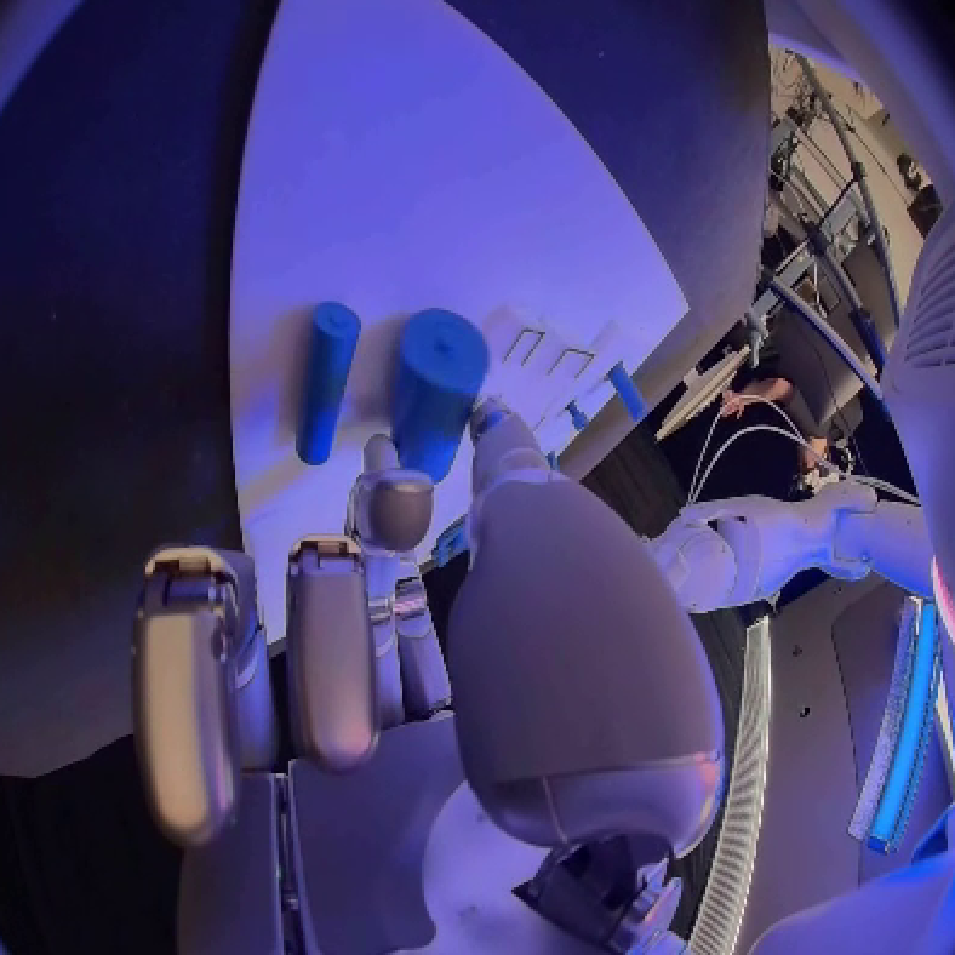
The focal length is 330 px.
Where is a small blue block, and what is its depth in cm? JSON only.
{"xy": [335, 328], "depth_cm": 8.6}
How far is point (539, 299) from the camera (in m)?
0.14
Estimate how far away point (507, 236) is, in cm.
10.2
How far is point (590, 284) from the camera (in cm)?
14.8
